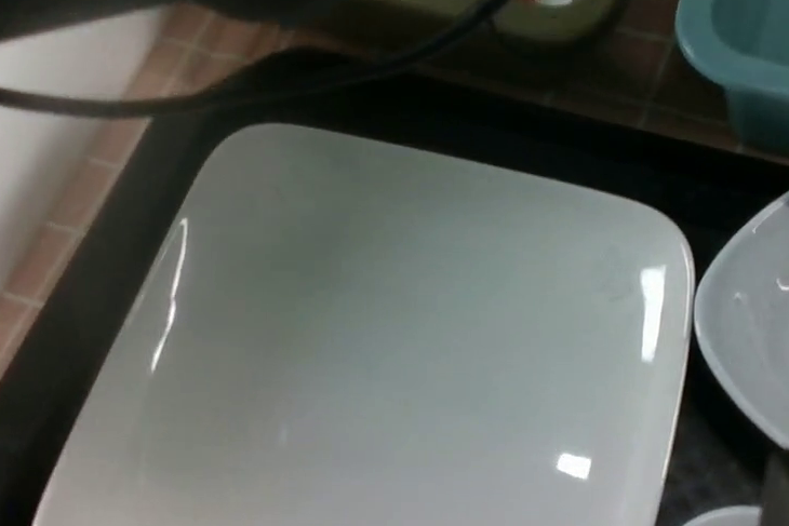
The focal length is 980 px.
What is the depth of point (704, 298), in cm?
40.2
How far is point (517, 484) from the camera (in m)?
0.399
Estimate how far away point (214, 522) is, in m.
0.406
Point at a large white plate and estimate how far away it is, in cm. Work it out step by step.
Pixel: (363, 460)
Opposite edges: (105, 360), (662, 480)
Size in the image = sqrt((662 - 105)^2 + (480 - 360)^2) = 570 px
Actual size ≈ 24.4 cm
Distance from the camera = focal length * actual size / size in the image = 980 * 24.4 / 570 = 42.0 cm
